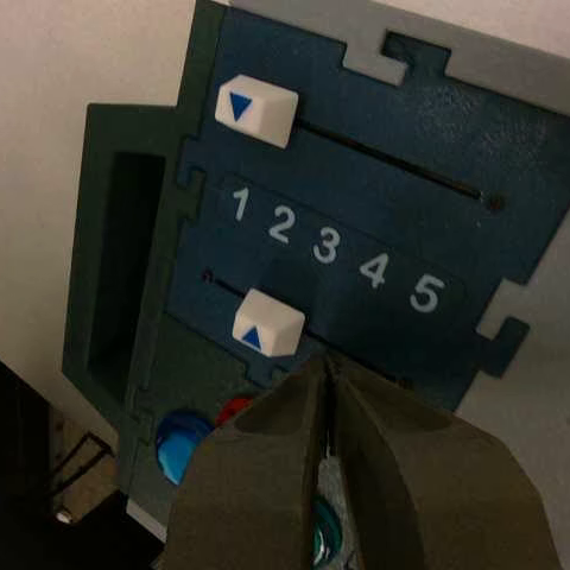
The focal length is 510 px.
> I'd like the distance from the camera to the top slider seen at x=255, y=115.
About 12.3 cm
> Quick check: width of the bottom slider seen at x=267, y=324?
About 2.0 cm
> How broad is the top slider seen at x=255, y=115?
About 1.9 cm
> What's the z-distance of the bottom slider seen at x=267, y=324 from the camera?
About 14.0 cm
